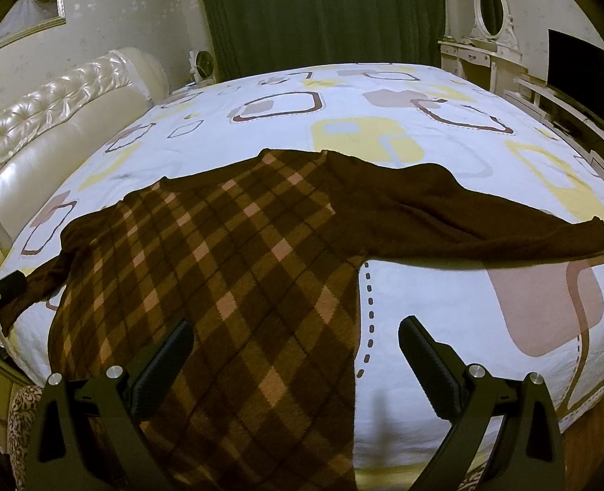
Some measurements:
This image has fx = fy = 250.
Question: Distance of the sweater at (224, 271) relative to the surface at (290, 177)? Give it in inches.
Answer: 6.0

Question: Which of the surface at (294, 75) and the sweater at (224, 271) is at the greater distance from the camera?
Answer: surface at (294, 75)

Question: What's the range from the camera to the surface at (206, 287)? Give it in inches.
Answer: 8.1

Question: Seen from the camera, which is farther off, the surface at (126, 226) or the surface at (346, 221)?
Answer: surface at (126, 226)

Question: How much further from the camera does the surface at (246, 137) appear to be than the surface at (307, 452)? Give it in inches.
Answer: 13.6

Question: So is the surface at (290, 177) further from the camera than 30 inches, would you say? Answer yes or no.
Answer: No

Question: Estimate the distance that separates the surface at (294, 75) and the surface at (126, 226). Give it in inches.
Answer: 43.6

